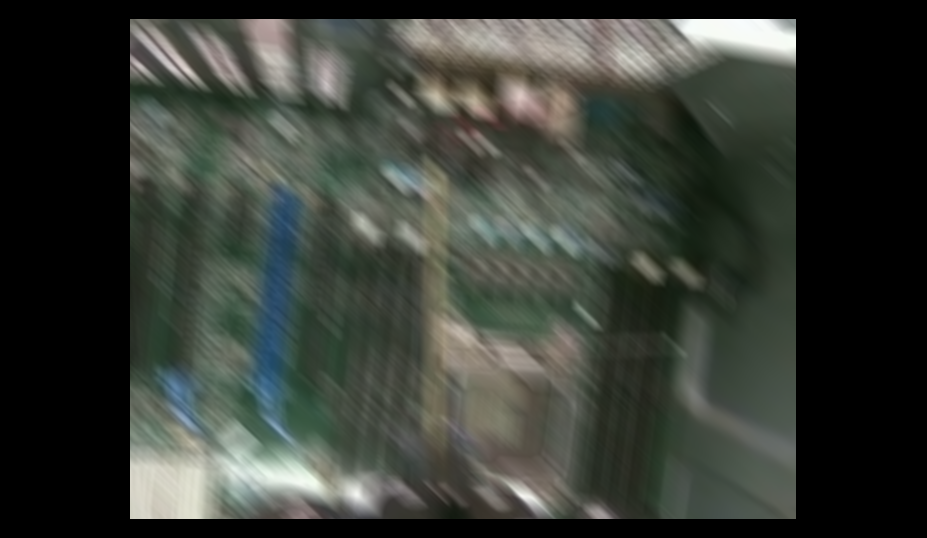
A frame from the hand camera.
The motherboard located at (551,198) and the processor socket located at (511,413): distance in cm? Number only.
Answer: 10.8
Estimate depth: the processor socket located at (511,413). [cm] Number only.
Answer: 32.1
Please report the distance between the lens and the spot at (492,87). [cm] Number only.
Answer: 29.8
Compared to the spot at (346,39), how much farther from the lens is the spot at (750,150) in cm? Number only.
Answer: 8.3
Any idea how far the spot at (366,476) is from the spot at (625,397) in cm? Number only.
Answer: 13.6
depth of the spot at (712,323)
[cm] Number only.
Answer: 32.8
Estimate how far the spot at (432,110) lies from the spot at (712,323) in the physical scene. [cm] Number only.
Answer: 17.3
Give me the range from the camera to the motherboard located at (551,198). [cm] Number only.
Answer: 32.1
